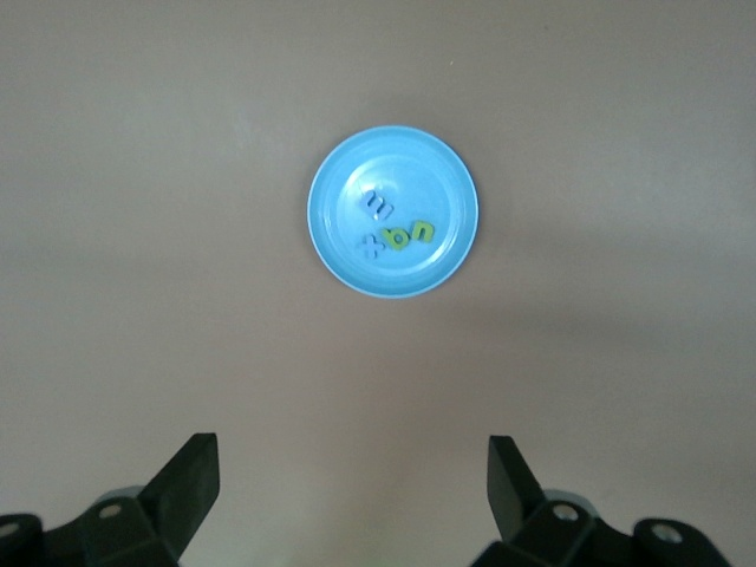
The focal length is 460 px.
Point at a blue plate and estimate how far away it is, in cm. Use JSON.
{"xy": [412, 165], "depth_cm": 54.3}
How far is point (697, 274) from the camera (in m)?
0.561
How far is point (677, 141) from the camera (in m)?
0.528
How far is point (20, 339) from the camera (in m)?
0.621
